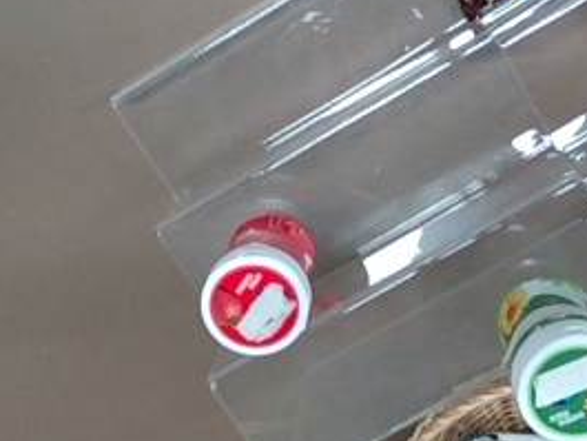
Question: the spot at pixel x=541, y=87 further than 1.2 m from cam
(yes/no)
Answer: no

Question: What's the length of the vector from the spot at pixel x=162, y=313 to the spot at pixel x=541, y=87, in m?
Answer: Looks like 0.30 m.

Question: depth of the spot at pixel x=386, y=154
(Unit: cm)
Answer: Around 57 cm.

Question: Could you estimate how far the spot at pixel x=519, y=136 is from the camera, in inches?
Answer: Close to 22 in.

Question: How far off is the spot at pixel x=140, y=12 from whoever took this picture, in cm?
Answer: Looks like 57 cm.

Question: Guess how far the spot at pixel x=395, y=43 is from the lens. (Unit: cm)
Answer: The camera is 55 cm from the spot at pixel x=395, y=43.

